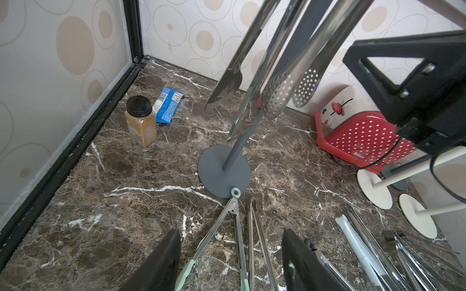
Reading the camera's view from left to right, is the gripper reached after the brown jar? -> yes
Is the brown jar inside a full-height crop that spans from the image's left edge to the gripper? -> yes
